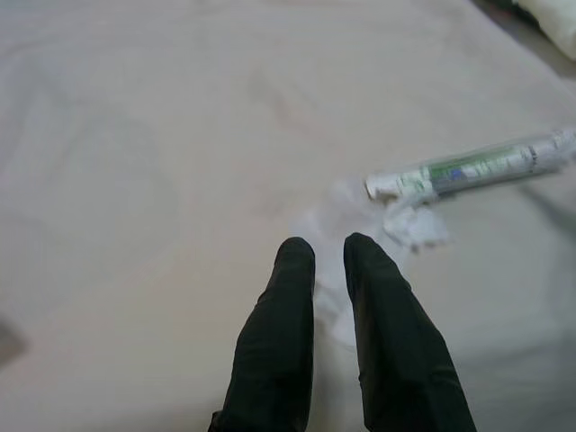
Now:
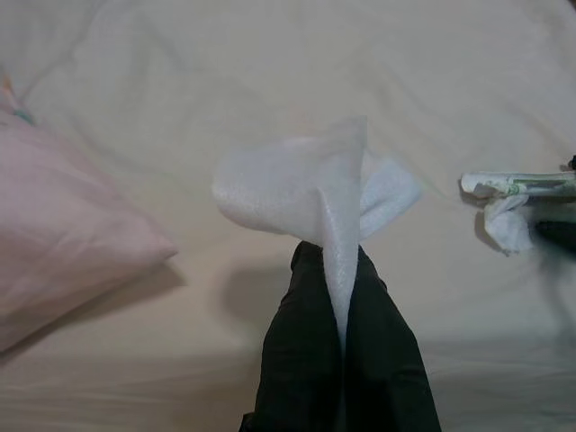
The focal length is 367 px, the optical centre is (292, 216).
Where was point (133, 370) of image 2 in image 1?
out of view
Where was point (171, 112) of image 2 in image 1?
[45, 152]
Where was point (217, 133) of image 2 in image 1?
[90, 167]
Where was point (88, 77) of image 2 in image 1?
out of view
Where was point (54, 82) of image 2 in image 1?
out of view
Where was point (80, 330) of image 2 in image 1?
out of view
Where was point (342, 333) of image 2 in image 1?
on the gripper
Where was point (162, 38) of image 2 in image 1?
[50, 83]
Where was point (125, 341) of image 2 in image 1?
out of view
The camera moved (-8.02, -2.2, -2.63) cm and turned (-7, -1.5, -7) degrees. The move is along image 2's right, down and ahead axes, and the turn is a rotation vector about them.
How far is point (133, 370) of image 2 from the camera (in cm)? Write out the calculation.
Same point in image 1: out of view, so can't triangulate
Estimated depth ≈ 22.7 cm
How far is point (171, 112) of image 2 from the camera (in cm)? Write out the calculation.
Same point in image 1: (45, 152)
Lens distortion: small
Corrected for the turn = (45, 152) rotated by (7, 1.5, 7) degrees = (63, 76)
Shift in x = 63 − 171 = -108 px
Pixels from centre = 63 − 292 = -229 px
Depth = (focal length × move right − pixels from centre × move ahead) / shift = (367 × (-8.02) − (-229) × (-2.63)) / (-108) = (-2943.34 − 602.27) / (-108) = -3545.61 / (-108) = 32.8 cm
